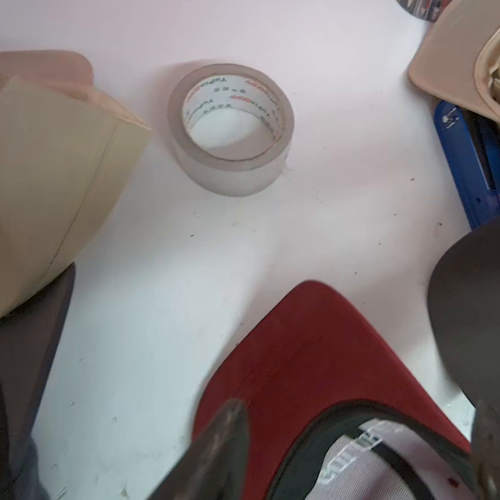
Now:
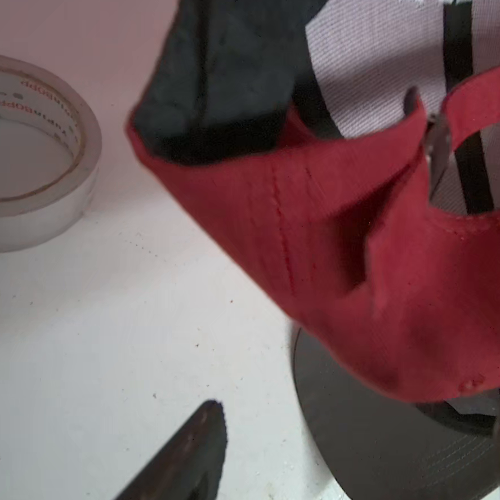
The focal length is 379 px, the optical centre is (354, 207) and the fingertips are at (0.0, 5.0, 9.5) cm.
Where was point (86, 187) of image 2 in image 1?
[285, 154]
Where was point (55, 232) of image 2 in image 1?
[265, 185]
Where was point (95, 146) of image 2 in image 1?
[290, 123]
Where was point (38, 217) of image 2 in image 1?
[258, 173]
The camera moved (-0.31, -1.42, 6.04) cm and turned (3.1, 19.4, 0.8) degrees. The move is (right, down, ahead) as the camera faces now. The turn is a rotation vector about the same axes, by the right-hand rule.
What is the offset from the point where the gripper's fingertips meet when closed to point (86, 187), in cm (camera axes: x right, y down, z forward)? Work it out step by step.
Match in image 1: (285, 154)
Lens distortion: small
With the camera's turn undone = (285, 154) rotated by (-3.1, -19.4, -0.8) degrees = (138, 171)
Disparity in x = 138 − 86 = 52 px
Pixels from centre = 138 − 354 = -216 px
Depth = (focal length × move right − pixels from centre × move ahead) ÷ disparity = (379 × (-0.31) − (-216) × 6.04) ÷ 52 = (-117.49 − (-1304.64)) ÷ 52 = 1187.15 ÷ 52 = 22.8 cm
Right of the camera = (x − centre x) × depth ÷ focal length = (86 − 354) × 22.8 ÷ 379 = -16.1 cm
Down from the camera = (y − centre y) × depth ÷ focal length = (187 − 207) × 22.8 ÷ 379 = -1.2 cm
Offset = (right, down, depth) − fingertips = (-16.1, -1.2, 22.8) − (0.0, 5.0, 9.5) = (-16.1, -6.2, 13.3) cm
Between the fingers? no
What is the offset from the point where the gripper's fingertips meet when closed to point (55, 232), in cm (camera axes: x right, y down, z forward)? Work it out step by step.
Match in image 1: (265, 185)
Lens distortion: small
With the camera's turn undone = (265, 185) rotated by (-3.1, -19.4, -0.8) degrees = (112, 206)
Disparity in x = 112 − 55 = 57 px
Pixels from centre = 112 − 354 = -242 px
Depth = (focal length × move right − pixels from centre × move ahead) ÷ disparity = (379 × (-0.31) − (-242) × 6.04) ÷ 57 = (-117.49 − (-1461.68)) ÷ 57 = 1344.19 ÷ 57 = 23.6 cm
Right of the camera = (x − centre x) × depth ÷ focal length = (55 − 354) × 23.6 ÷ 379 = -18.6 cm
Down from the camera = (y − centre y) × depth ÷ focal length = (232 − 207) × 23.6 ÷ 379 = 1.6 cm
Offset = (right, down, depth) − fingertips = (-18.6, 1.6, 23.6) − (0.0, 5.0, 9.5) = (-18.6, -3.4, 14.1) cm
Between the fingers? no
